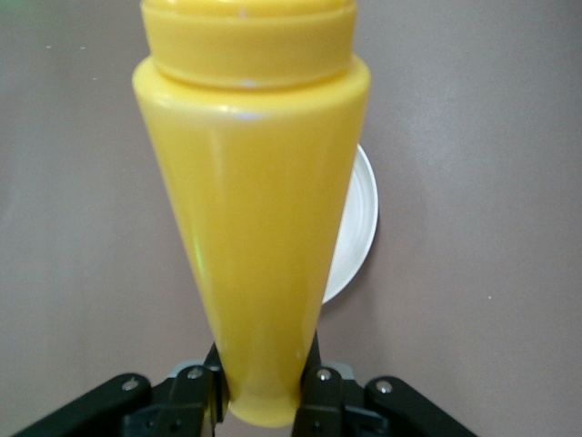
[request] Please report the distance between the lens and the spot at (55, 249).
[A] 167.7 centimeters [B] 87.6 centimeters [C] 45.7 centimeters
[reply] [C] 45.7 centimeters
[request] Who's farther from the camera here, the spot at (566, 173) or the spot at (126, 406)?
[A] the spot at (566, 173) [B] the spot at (126, 406)
[reply] [A] the spot at (566, 173)
[request] Checking: how far is the spot at (164, 217) from the spot at (444, 320)?
[A] 62.9 centimeters [B] 30.9 centimeters
[reply] [B] 30.9 centimeters
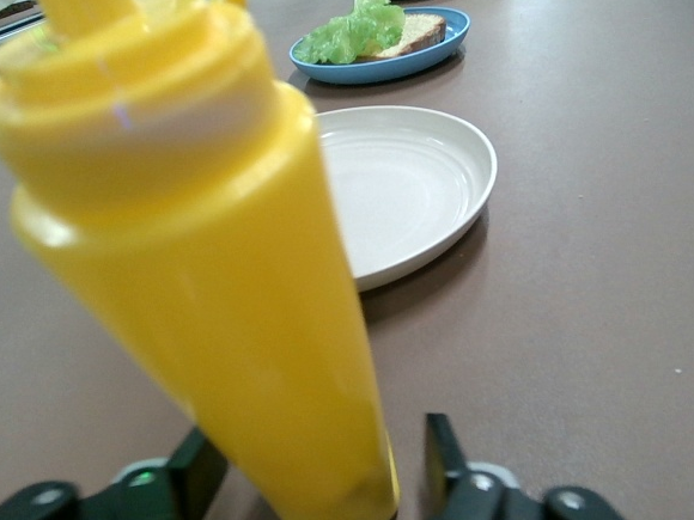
[request] Please report the distance between the lens and the spot at (64, 31).
[A] 6.4 centimeters [B] 12.0 centimeters
[reply] [A] 6.4 centimeters
[request] Who's farther from the camera here, the spot at (390, 392) or the spot at (189, 399)?
[A] the spot at (390, 392) [B] the spot at (189, 399)
[reply] [A] the spot at (390, 392)
[request] Checking: how far is the spot at (174, 329) from the spot at (303, 170)?
[A] 3.4 centimeters [B] 7.2 centimeters [C] 1.6 centimeters
[reply] [A] 3.4 centimeters
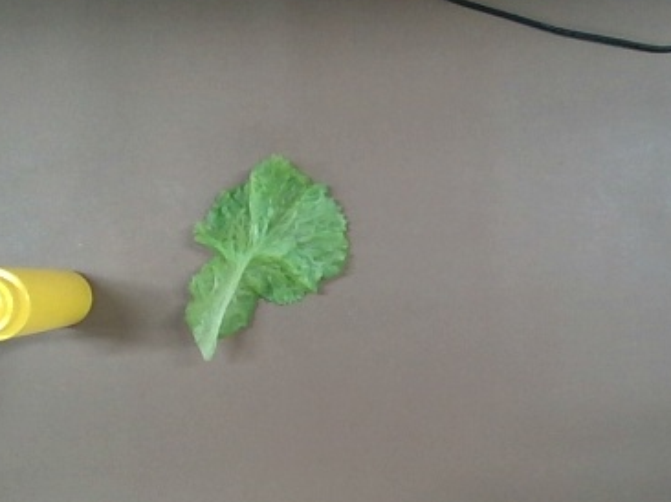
[request] Please report the distance between the lens and the spot at (624, 54).
[A] 15.1 centimeters [B] 61.9 centimeters [C] 30.6 centimeters
[reply] [B] 61.9 centimeters
[request] Checking: how far is the spot at (312, 347) from the spot at (305, 103)?
[A] 20.8 centimeters [B] 57.6 centimeters [C] 34.6 centimeters [D] 95.9 centimeters
[reply] [A] 20.8 centimeters
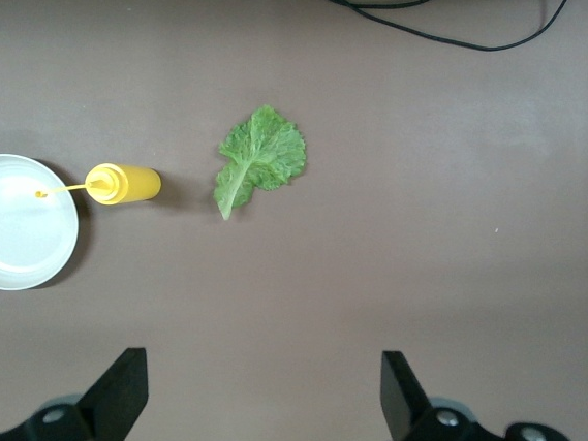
[request] Please report the distance between the lens and the spot at (175, 61).
[A] 38.8 centimeters [B] 58.5 centimeters
[reply] [B] 58.5 centimeters
[request] Checking: how far is the spot at (297, 283) from the spot at (163, 190)?
[A] 13.7 centimeters [B] 24.7 centimeters
[reply] [B] 24.7 centimeters
